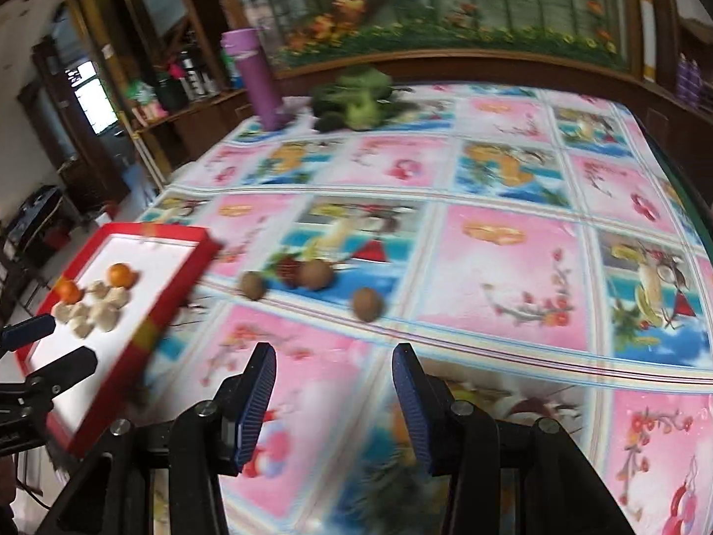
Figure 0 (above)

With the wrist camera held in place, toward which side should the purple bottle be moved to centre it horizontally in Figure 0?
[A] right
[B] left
A
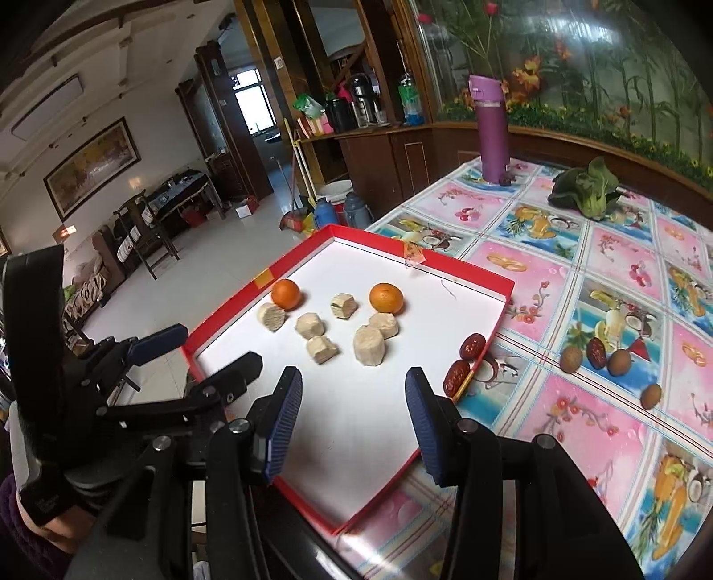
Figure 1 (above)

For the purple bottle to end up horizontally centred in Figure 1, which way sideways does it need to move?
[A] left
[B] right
A
